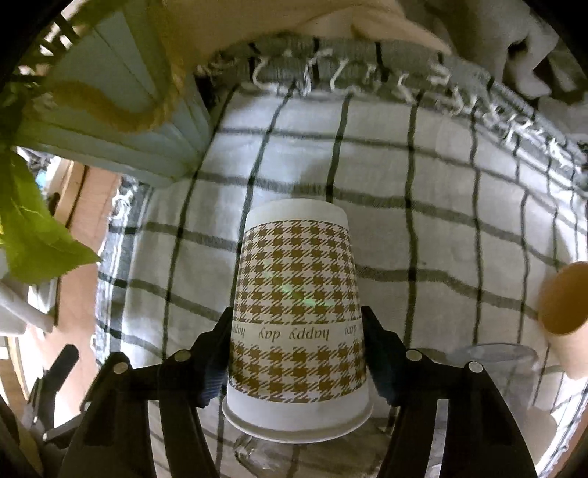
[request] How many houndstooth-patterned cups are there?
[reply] Just one.
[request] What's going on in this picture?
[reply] A black gripper is holding an upside-down cup with a brown and white houndstooth pattern above a table covered with a checked cloth.
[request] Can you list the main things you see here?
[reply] A patterned paper cup, black gripper fingers, a checked cloth, clear glasses, a planter and a green leaf.
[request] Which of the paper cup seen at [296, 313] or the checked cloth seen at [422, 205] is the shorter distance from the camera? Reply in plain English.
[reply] It looks like the paper cup is nearer.
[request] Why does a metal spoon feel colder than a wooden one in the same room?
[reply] Metal conducts heat away from your hand faster than wood does.
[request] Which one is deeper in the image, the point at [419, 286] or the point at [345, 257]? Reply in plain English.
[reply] The more distant is the point at [419, 286].
